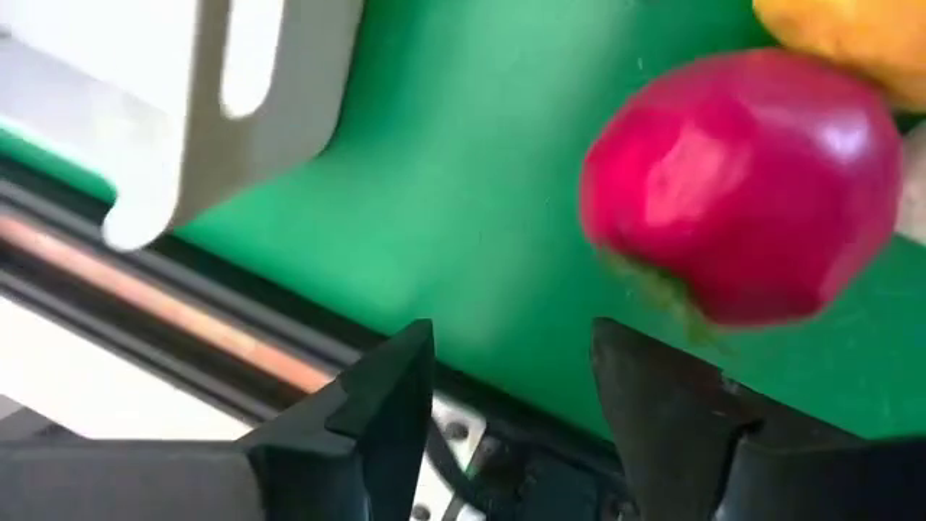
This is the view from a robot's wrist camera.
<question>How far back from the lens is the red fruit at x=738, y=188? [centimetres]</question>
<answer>9.4</answer>
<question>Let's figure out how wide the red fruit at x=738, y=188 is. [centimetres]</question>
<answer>6.3</answer>
